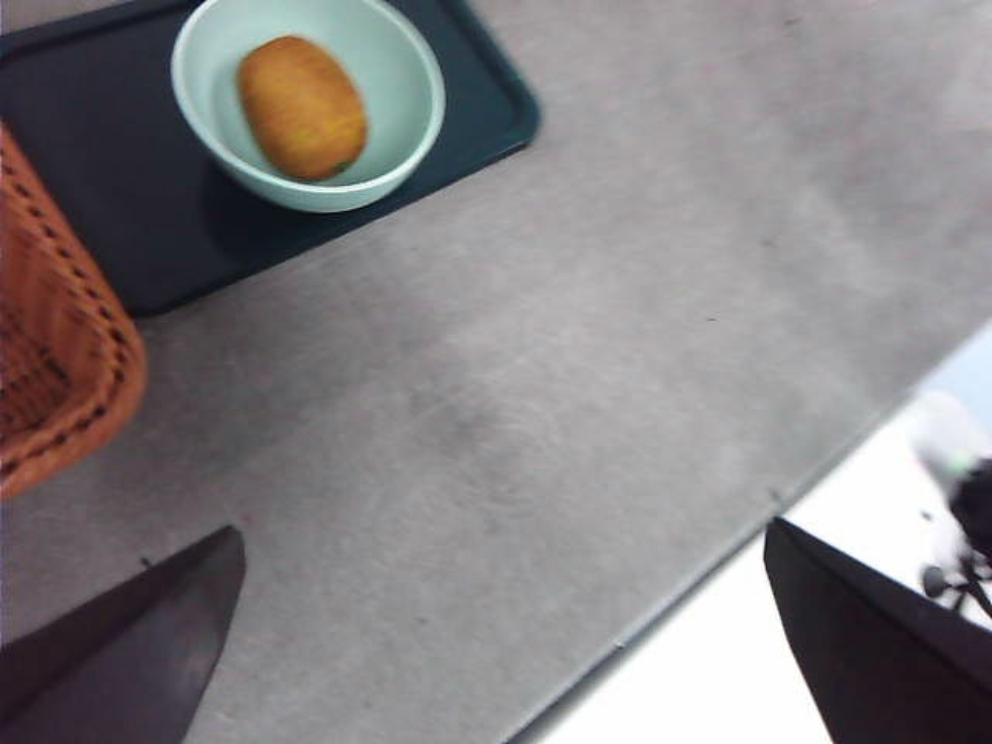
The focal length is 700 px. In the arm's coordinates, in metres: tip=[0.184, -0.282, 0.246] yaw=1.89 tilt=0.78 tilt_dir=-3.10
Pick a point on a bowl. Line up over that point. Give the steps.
Bowl: at (405, 79)
Where the gripper would land: (383, 612)
Offset right in the image ≈ -0.010 m (as if seen from straight overhead; perspective puts the point's pixel right of the landing spot)
Offset up in the image ≈ 0.261 m
Image right, in the arm's axes = (cos(yaw), sin(yaw)) = (cos(1.89), sin(1.89)) = (-0.314, 0.949)
Image up, in the arm's axes = (-sin(yaw), cos(yaw)) = (-0.949, -0.314)
Move = offset right · image right + offset up · image up = -0.010 · (-0.314, 0.949) + 0.261 · (-0.949, -0.314) = (-0.245, -0.091) m
New position = tip + move = (0.184, -0.282) + (-0.245, -0.091) = (-0.061, -0.373) m
Length of the move = √((-0.245)² + (-0.091)²) = 0.261 m
Lined up already (within 0.02 m)? 0.261 ≥ 0.02, so no
